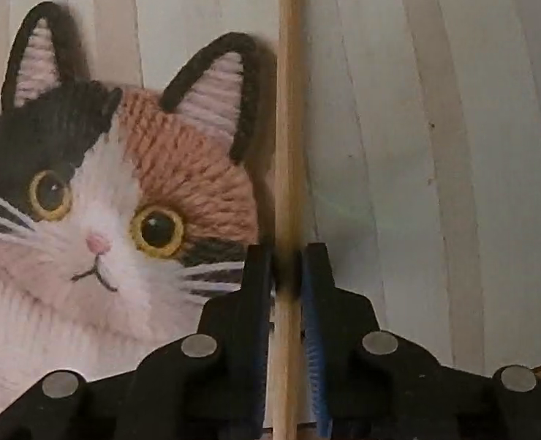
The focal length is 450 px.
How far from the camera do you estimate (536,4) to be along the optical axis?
0.360 ft

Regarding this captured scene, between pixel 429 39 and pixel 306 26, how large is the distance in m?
0.035

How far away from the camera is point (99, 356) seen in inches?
5.22

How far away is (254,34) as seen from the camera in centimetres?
11.6

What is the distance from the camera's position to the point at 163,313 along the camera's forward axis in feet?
0.423

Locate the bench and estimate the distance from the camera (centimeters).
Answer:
(460,9), 11.2 centimeters

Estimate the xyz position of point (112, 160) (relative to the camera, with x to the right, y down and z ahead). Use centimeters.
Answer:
(-4.5, -1.6, 12.3)

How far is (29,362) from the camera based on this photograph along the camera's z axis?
135 mm

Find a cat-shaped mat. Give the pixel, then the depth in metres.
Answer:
(101, 200), 0.125 metres

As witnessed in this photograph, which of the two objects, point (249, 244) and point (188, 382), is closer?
point (188, 382)

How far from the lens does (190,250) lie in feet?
0.412

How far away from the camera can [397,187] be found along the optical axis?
12.0cm

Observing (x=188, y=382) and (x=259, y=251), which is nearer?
(x=188, y=382)

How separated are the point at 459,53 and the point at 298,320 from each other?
8.8 cm

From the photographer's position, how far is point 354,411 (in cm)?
6.9

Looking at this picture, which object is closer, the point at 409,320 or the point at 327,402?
the point at 327,402

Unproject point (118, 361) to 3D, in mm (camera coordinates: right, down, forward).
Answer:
(-48, 46, 132)

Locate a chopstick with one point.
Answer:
[288,112]

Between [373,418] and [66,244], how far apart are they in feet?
0.331

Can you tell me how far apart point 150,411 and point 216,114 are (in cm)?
8.2
